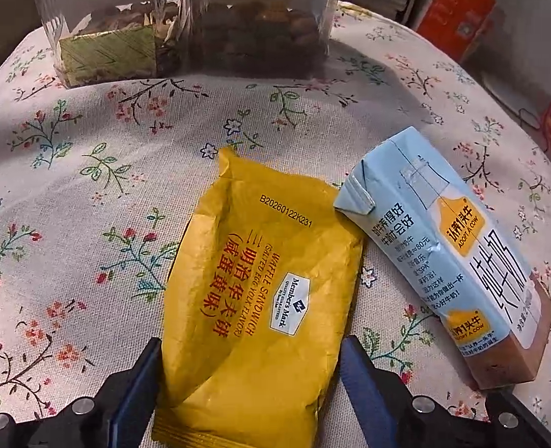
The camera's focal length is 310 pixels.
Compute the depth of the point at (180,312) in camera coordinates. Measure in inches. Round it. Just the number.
4
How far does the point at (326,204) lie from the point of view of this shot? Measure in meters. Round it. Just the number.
0.14
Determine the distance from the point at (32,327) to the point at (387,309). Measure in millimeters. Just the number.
161
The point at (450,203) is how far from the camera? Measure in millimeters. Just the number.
115
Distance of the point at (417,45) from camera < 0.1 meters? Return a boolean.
False
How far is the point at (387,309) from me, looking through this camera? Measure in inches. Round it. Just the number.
5
